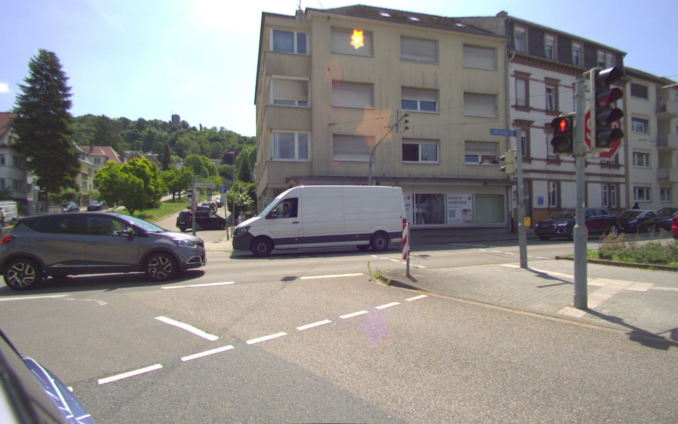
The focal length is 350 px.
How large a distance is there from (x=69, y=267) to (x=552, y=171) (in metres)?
26.8

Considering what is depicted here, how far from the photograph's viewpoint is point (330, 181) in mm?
18284

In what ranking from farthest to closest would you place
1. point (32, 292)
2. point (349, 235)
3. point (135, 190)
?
point (135, 190) > point (349, 235) > point (32, 292)

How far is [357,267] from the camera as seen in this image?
368 inches

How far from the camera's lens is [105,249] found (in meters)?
7.52

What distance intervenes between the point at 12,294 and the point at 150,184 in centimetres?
3343

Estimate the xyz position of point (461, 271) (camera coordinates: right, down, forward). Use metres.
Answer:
(2.93, 1.36, 8.11)

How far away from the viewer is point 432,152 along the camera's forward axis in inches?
846

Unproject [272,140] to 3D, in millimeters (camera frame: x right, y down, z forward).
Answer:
(-3388, -3781, 19527)

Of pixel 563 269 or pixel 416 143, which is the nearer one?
pixel 563 269

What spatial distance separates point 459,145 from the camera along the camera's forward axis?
21.6m

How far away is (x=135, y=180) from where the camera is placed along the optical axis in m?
34.0

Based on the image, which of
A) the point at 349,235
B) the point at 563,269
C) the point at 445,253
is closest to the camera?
the point at 563,269

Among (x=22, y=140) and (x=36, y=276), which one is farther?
(x=22, y=140)

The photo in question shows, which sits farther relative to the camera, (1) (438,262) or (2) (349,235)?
(2) (349,235)

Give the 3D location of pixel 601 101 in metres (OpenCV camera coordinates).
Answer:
(3.80, -1.51, 4.99)

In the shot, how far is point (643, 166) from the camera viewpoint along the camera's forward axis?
28968mm

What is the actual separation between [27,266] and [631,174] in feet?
120

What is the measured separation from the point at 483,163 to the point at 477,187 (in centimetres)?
177

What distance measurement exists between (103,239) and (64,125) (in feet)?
175

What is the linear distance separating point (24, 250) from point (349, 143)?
15.4 meters

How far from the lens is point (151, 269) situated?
7.79 metres

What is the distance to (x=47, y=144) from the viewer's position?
157 ft
